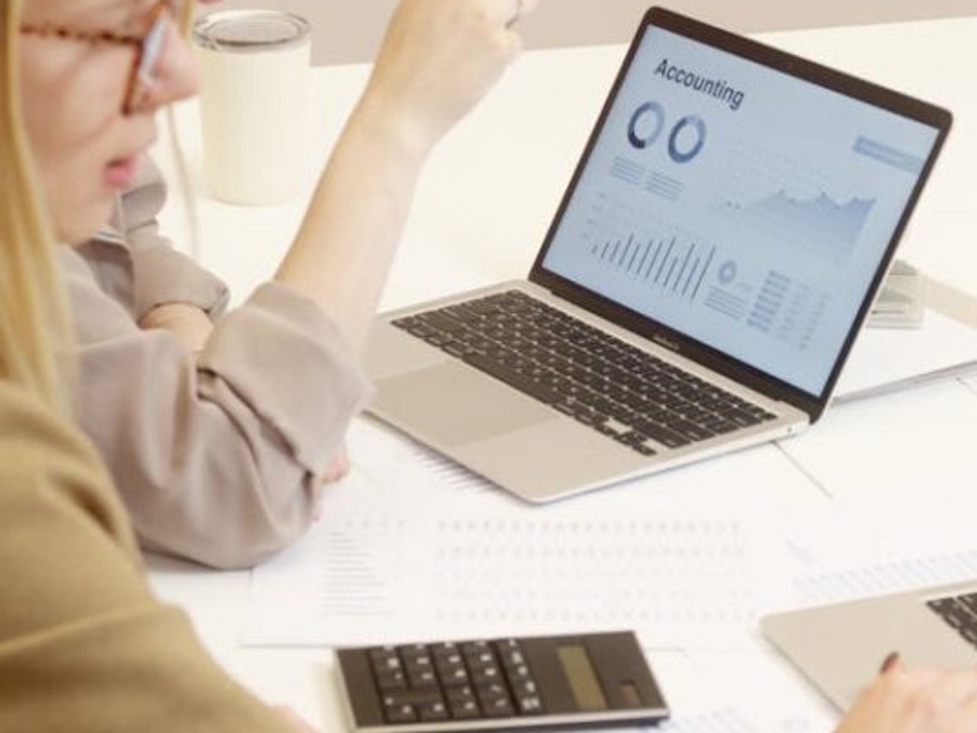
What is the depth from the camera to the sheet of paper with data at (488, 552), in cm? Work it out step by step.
Edges: (254, 578), (788, 578)
True span parallel to the image plane ≈ 30.6 cm
Apparent span = 788 - 254 = 534 px
Focal length ≈ 2350 px
Distance = focal length * true span / apparent span = 2350 * 30.6 / 534 = 134.7 cm
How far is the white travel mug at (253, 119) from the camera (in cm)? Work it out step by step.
Edges: (253, 9), (253, 207)
True span parallel to the image plane ≈ 15.5 cm
Apparent span = 207 - 9 = 198 px
Distance = focal length * true span / apparent span = 2350 * 15.5 / 198 = 184.0 cm
